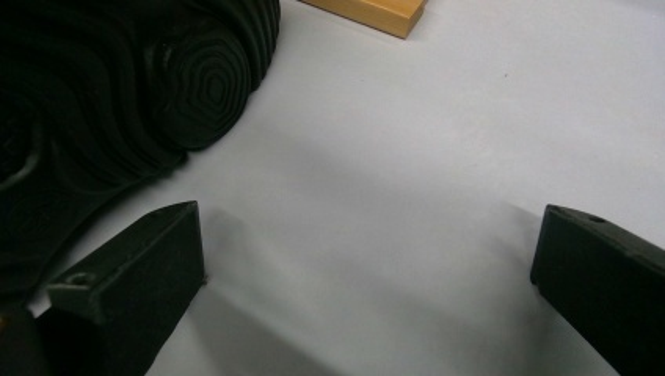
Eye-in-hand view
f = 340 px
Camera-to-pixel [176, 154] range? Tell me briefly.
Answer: Looks like 11.1 centimeters.
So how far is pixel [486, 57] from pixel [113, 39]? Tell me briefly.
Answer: Roughly 12.8 centimeters.
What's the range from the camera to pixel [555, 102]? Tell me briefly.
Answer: Looks like 12.6 centimeters.
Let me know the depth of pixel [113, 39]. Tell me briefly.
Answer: Depth: 7.8 centimeters.
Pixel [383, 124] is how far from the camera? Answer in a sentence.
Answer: I'd say 12.3 centimeters.
